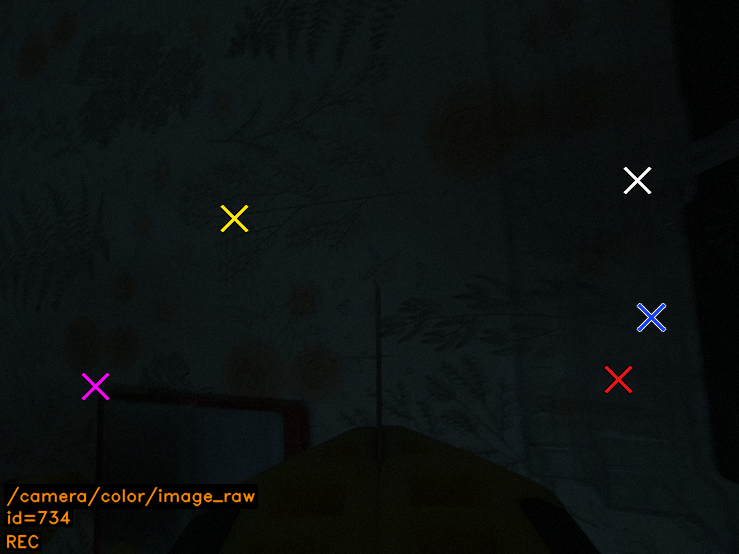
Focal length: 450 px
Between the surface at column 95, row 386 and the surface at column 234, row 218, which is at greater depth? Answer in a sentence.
Of the surface at column 95, row 386 and the surface at column 234, row 218, the one farther from the camera is the surface at column 95, row 386.

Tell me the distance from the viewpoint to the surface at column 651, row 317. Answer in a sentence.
The z-distance from the camera to the surface at column 651, row 317 is 175 millimeters.

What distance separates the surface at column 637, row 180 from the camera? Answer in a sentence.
The camera sees the surface at column 637, row 180 at a depth of 180 millimeters.

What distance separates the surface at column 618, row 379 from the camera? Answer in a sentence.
From where the picture was taken, the surface at column 618, row 379 is about 179 millimeters away.

